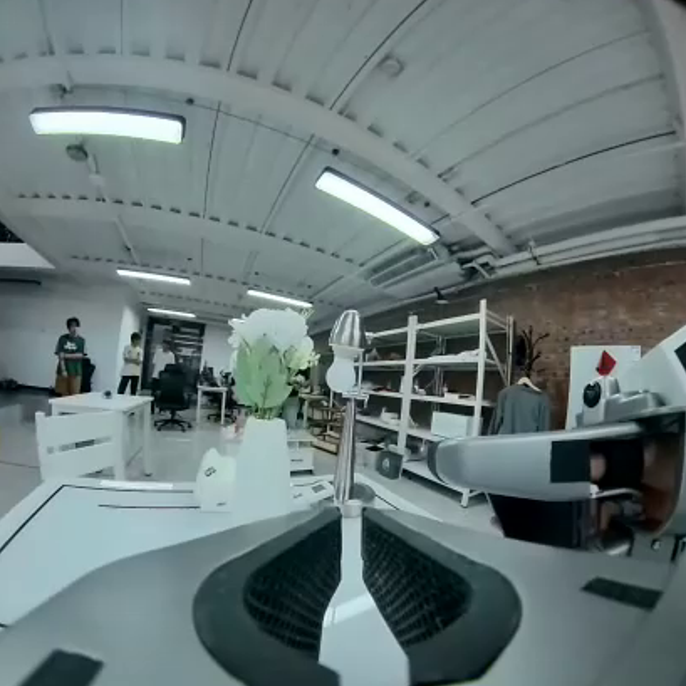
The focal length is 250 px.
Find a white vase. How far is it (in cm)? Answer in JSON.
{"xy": [260, 493], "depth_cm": 27.1}
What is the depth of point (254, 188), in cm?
202.5
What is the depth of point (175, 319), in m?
4.473
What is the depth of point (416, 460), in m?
3.036
